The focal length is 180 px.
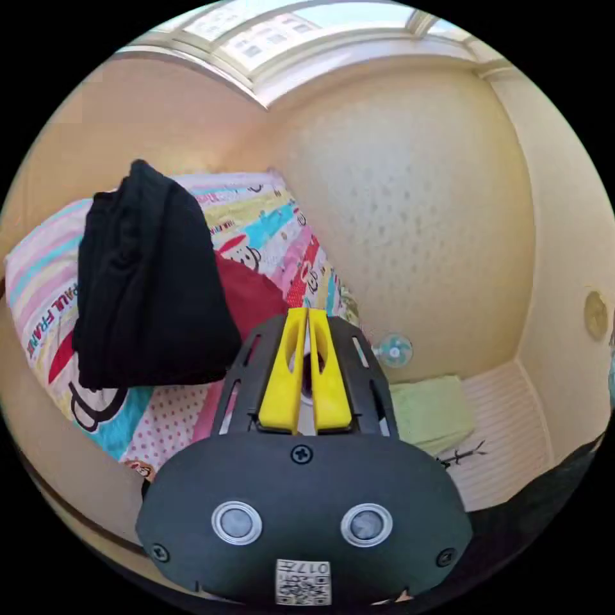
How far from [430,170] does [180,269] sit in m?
1.778

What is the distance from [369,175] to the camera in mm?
1151

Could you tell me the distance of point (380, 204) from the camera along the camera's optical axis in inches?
50.21

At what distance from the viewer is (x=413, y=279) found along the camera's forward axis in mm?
1600

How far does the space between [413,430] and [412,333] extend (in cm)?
142.9

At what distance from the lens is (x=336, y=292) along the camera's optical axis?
5.064 feet

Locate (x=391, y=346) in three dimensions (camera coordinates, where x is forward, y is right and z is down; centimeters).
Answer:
(186.1, 91.0, 36.1)

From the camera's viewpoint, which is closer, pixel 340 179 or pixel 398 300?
pixel 340 179

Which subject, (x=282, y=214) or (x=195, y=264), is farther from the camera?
(x=282, y=214)

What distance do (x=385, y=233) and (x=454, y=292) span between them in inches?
39.98

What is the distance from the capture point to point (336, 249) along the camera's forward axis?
1.596 metres

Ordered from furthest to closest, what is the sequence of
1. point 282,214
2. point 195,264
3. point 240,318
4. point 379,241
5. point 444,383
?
1. point 444,383
2. point 379,241
3. point 282,214
4. point 240,318
5. point 195,264

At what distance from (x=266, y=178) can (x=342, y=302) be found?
1.160 m

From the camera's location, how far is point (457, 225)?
1180 mm

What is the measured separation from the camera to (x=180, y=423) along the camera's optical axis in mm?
272

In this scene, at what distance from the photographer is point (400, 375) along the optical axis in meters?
2.531

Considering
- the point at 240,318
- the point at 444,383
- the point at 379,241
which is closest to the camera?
the point at 240,318

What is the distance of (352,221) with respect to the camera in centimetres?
141.4

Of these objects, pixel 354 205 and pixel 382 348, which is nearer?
pixel 354 205

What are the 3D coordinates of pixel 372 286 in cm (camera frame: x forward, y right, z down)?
(174.8, 63.6, -27.1)

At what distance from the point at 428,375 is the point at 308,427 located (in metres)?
2.683

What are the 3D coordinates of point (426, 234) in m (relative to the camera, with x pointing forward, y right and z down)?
(1.317, 1.046, -0.706)

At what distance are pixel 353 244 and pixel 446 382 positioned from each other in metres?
2.615
